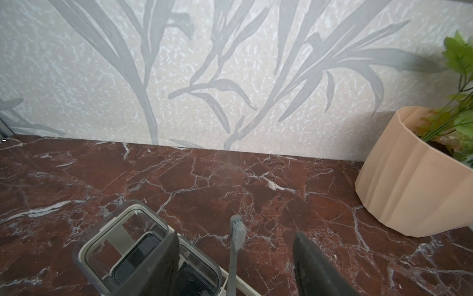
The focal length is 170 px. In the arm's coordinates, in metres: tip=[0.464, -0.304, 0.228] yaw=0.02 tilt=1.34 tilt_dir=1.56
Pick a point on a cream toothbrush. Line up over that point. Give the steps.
Cream toothbrush: pixel (237, 226)
Where the gripper would land: (222, 289)
Offset right in the picture ≈ 0.006 m
Offset up in the picture ≈ 0.024 m
Picture right, in the arm's axes = (cos(yaw), sin(yaw)) = (cos(0.02), sin(0.02)) = (1.000, 0.020)
Picture up, in the arm's axes = (-sin(yaw), cos(yaw)) = (-0.020, 1.000)
Move = offset right · picture right + offset up · picture up = 0.006 · (1.000, 0.020) + 0.024 · (-0.020, 1.000) = (0.006, 0.024) m
Target = tip + move = (0.464, -0.304) + (0.006, 0.024) = (0.470, -0.280) m
Length of the move = √(0.006² + 0.024²) = 0.025 m
Already lined up (within 0.02 m)? 0.025 ≥ 0.02, so no
